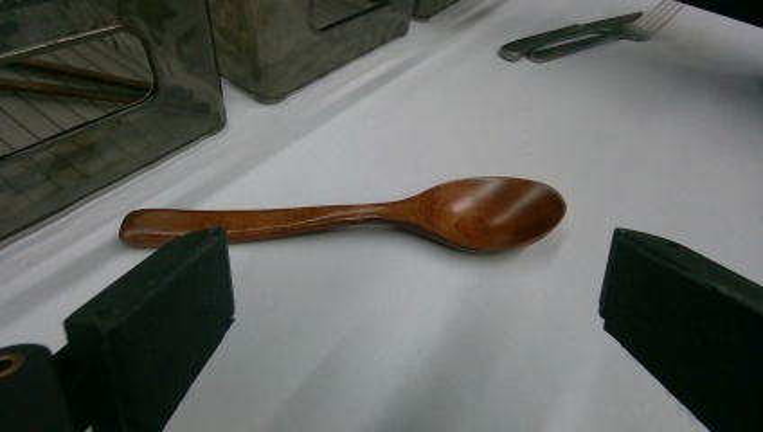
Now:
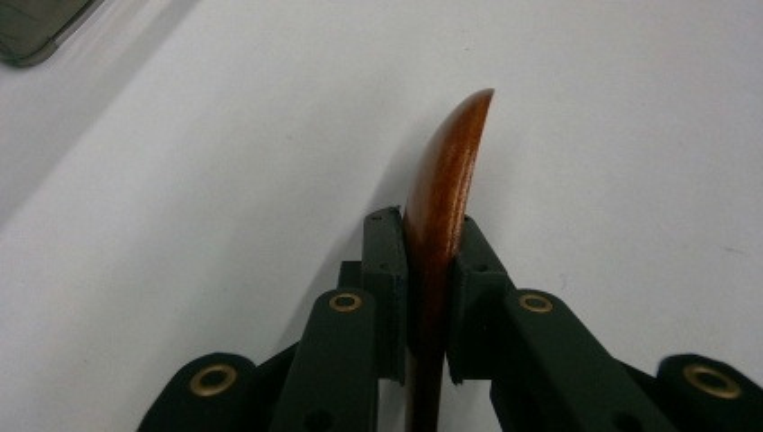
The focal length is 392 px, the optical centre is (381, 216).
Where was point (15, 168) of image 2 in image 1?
[252, 149]
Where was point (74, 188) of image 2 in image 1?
[284, 166]
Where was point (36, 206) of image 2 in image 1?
[261, 170]
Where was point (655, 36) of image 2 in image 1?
[651, 175]
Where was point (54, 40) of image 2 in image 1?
[287, 94]
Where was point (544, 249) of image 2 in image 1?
[574, 269]
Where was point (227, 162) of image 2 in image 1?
[377, 176]
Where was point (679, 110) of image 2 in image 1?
[667, 217]
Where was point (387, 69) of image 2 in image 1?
[480, 153]
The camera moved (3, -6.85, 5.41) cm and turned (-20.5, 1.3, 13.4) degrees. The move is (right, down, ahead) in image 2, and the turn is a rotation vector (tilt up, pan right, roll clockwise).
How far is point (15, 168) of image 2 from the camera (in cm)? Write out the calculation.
In image 1: (252, 149)
Lens distortion: small
Corrected for the turn = (252, 149) rotated by (20.5, -1.3, -13.4) degrees = (194, 28)
Disparity in x = 194 − 15 = 179 px
Pixels from centre = 194 − 381 = -187 px
Depth = (focal length × move right − pixels from centre × move ahead) ÷ disparity = (392 × 3 − (-187) × 5.41) ÷ 179 = (1176 − (-1011.67)) ÷ 179 = 2187.67 ÷ 179 = 12.2 cm
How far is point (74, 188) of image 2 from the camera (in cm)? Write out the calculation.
In image 1: (284, 166)
Lens distortion: small
Corrected for the turn = (284, 166) rotated by (20.5, -1.3, -13.4) degrees = (236, 40)
Disparity in x = 236 − 74 = 162 px
Pixels from centre = 236 − 381 = -145 px
Depth = (focal length × move right − pixels from centre × move ahead) ÷ disparity = (392 × 3 − (-145) × 5.41) ÷ 162 = (1176 − (-784.45)) ÷ 162 = 1960.45 ÷ 162 = 12.1 cm
